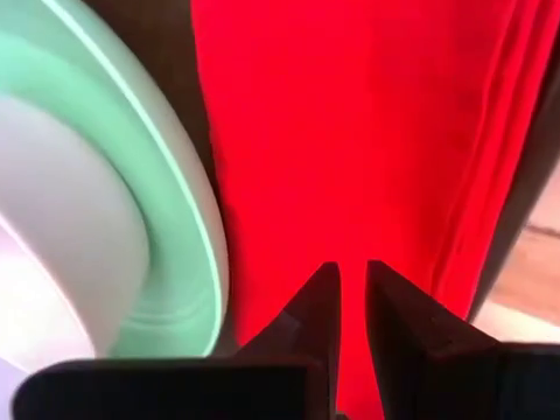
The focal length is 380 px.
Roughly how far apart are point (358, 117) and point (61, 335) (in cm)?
23.3

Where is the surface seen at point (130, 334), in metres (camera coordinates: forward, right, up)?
(0.263, -0.100, -0.084)

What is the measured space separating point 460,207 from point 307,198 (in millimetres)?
59

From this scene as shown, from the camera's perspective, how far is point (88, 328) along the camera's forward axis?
0.163 m

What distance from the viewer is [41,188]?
150 millimetres

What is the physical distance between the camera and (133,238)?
196 mm

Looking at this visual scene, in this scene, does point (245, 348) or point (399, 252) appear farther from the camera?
point (399, 252)

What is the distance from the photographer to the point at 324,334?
2.51 inches

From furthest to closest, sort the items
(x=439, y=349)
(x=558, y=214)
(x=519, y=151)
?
(x=558, y=214) → (x=519, y=151) → (x=439, y=349)

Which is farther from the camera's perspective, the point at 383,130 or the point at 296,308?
the point at 383,130

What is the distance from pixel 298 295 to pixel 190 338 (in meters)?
0.158

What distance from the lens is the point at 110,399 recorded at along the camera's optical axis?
0.037 meters

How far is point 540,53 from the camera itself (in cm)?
8.7

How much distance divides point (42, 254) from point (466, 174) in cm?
14.9

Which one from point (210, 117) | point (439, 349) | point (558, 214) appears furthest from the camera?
point (210, 117)

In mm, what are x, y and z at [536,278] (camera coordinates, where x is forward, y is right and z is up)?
(137, 99, -26)

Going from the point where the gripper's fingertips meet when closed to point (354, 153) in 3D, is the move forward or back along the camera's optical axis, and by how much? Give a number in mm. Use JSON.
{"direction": "forward", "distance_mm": 26}

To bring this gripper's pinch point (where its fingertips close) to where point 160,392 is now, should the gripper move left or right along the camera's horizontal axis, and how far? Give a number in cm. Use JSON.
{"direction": "left", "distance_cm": 3.1}

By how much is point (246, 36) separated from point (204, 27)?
1.6 cm

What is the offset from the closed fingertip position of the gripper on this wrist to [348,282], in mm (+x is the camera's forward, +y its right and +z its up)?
(51, 9, -12)

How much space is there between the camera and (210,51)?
0.136 meters

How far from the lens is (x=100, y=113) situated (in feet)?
0.634

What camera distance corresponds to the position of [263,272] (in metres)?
0.182

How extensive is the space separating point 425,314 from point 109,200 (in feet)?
0.504

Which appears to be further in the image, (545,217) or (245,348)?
(545,217)

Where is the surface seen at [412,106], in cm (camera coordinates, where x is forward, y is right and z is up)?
(11.4, 4.1, 3.2)

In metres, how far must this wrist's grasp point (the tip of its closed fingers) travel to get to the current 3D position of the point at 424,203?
0.040
